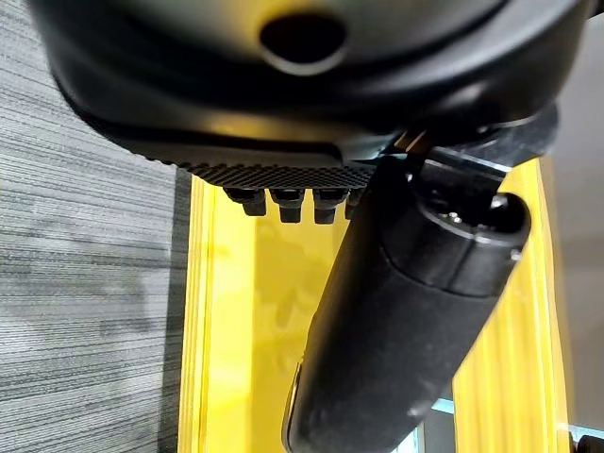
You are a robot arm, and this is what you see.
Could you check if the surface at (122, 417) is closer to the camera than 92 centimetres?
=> yes
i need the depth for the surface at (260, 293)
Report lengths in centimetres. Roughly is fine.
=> 50 centimetres
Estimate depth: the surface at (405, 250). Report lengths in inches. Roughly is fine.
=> 2 inches
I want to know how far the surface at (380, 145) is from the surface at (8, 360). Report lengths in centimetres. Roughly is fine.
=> 61 centimetres
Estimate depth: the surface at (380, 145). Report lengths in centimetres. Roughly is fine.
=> 6 centimetres
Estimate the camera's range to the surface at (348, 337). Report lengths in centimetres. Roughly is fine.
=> 7 centimetres
